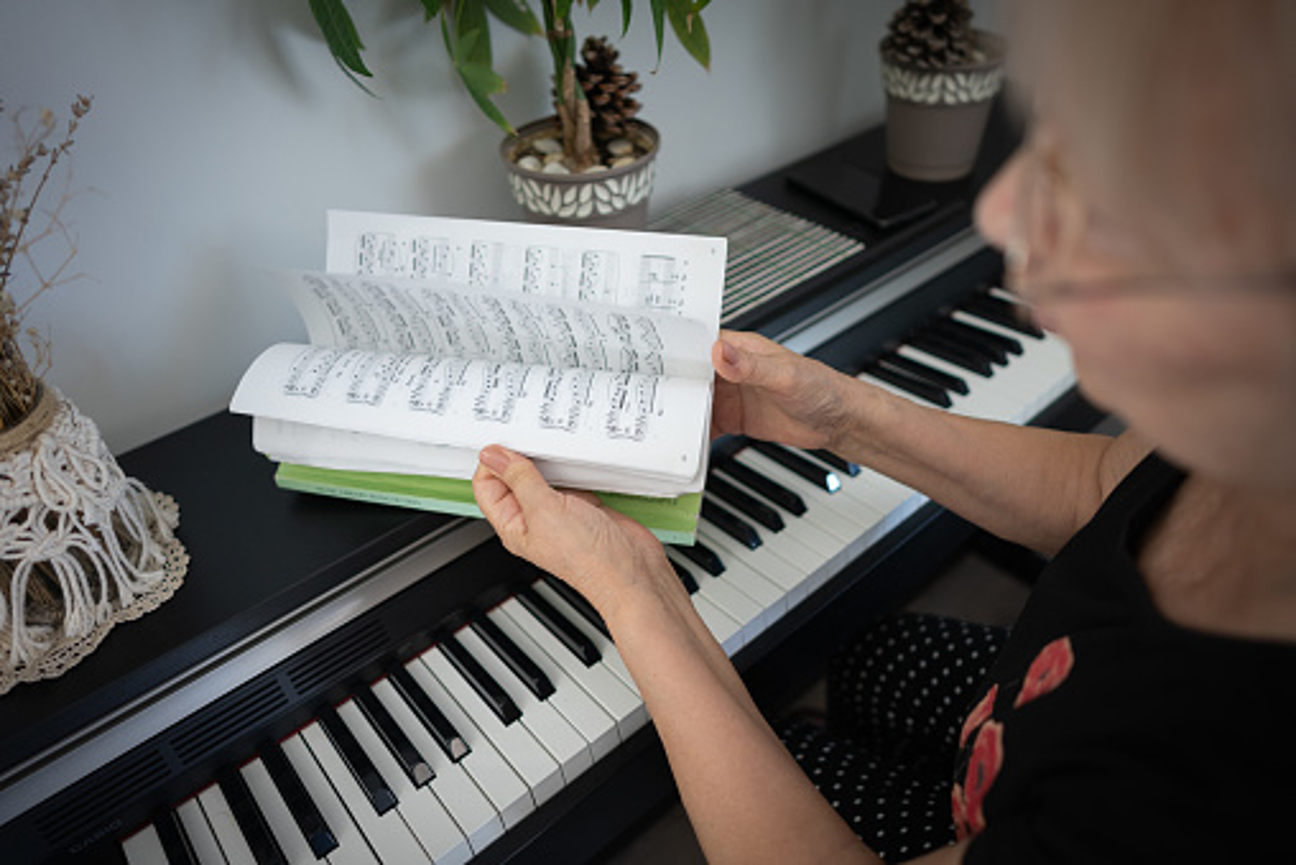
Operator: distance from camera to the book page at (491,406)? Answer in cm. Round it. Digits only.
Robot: 70
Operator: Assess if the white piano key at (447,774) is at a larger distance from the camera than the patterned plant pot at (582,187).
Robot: no
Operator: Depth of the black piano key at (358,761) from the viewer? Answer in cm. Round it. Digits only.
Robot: 70
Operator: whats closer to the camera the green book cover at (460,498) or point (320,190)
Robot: green book cover at (460,498)
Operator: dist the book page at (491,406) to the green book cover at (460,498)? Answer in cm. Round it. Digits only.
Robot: 7
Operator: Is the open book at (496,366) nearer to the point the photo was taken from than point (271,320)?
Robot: yes
